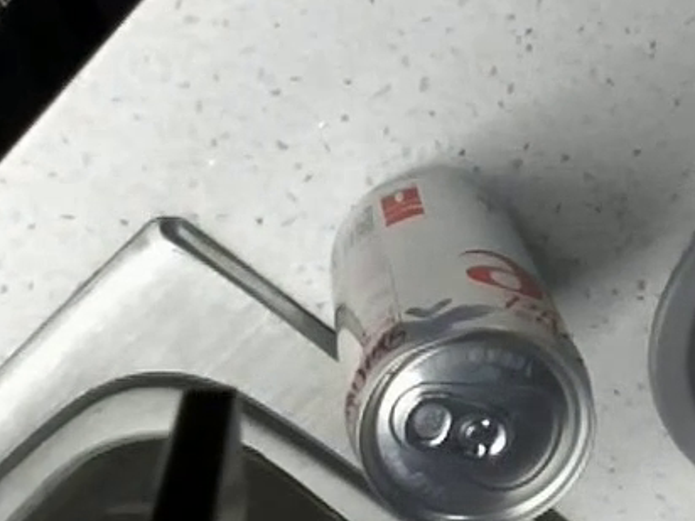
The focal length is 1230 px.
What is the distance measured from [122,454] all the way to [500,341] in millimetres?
170

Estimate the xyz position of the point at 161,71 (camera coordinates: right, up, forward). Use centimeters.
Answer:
(-5.2, 5.3, 34.7)

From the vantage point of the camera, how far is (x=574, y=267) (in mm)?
374

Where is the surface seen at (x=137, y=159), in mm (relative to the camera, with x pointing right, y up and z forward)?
(-61, 29, 356)

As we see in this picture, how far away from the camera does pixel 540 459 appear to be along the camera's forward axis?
0.914 feet

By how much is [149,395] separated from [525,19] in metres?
0.160

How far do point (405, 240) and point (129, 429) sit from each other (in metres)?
0.127

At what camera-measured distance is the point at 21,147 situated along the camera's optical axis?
1.158 ft

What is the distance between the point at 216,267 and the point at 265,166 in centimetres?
3.5

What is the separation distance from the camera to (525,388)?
0.272 meters

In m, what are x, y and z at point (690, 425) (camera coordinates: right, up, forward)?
(0.105, -0.051, 0.376)

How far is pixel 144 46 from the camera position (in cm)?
34.4

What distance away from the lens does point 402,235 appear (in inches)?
12.46

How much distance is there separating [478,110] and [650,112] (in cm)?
5.0

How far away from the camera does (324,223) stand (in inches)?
14.39

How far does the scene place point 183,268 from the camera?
0.366 meters

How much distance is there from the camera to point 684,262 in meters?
0.359
